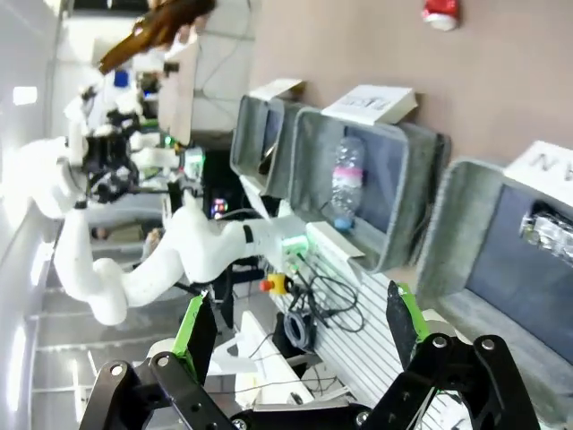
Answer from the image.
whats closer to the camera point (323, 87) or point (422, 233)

Weighing point (323, 87) against point (422, 233) for camera distance, the nearer is point (422, 233).

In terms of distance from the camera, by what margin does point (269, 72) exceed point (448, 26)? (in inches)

Relative to point (448, 26), point (269, 72) is further back by 21.3 in.

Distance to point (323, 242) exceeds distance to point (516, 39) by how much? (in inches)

Seen from the camera, point (323, 242) lies further off than point (516, 39) by about 11.1 in.

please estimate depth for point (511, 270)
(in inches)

The z-distance from the camera to point (511, 270) is 13.1 in.

